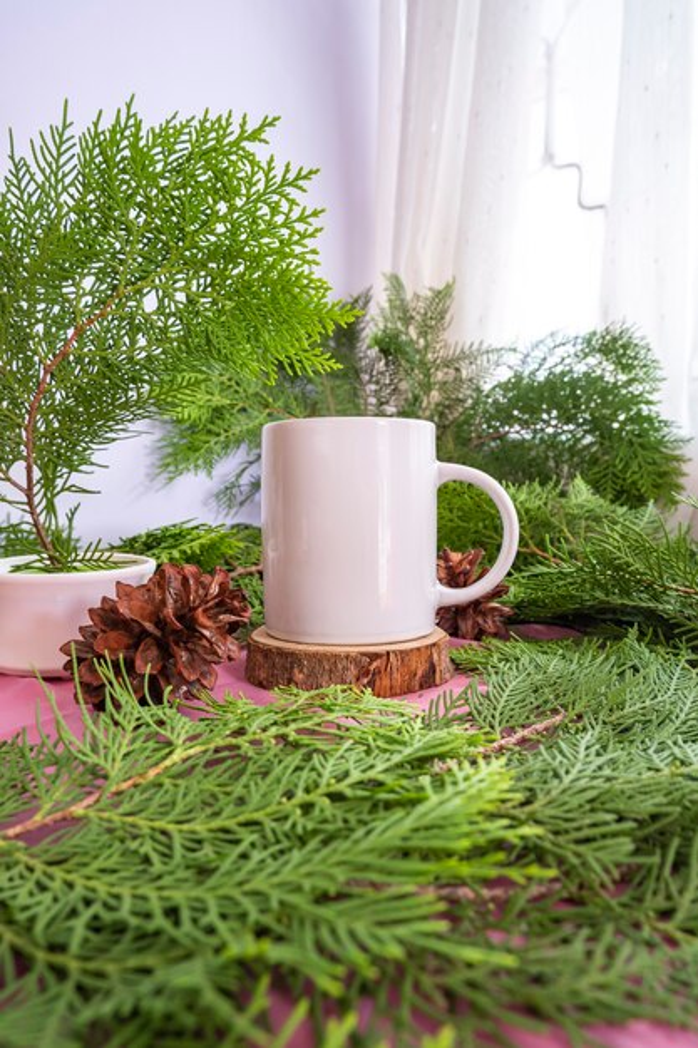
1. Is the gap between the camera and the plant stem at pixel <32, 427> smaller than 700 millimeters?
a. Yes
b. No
a. Yes
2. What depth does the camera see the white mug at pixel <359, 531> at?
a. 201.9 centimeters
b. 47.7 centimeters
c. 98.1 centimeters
b. 47.7 centimeters
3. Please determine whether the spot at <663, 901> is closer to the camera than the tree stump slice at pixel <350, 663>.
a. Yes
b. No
a. Yes
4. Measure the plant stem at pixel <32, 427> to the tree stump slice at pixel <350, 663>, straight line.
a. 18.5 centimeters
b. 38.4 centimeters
a. 18.5 centimeters
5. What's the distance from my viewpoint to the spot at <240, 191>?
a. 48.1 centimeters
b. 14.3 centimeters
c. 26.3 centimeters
a. 48.1 centimeters
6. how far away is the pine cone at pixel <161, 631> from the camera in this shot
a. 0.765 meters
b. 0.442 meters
b. 0.442 meters
